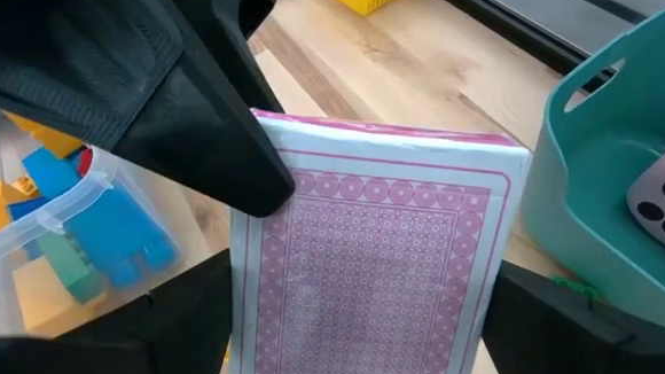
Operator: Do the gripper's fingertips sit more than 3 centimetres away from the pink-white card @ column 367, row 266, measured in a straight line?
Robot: Nope.
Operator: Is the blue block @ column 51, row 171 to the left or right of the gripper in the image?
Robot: Left.
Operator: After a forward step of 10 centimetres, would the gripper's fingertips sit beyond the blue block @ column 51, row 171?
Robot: Nope.
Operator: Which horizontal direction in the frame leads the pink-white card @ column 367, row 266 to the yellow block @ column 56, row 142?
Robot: Left.
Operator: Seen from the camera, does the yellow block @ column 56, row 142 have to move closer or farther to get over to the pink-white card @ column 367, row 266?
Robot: Closer.
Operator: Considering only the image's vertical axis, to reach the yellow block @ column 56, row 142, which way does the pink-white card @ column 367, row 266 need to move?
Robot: Up.
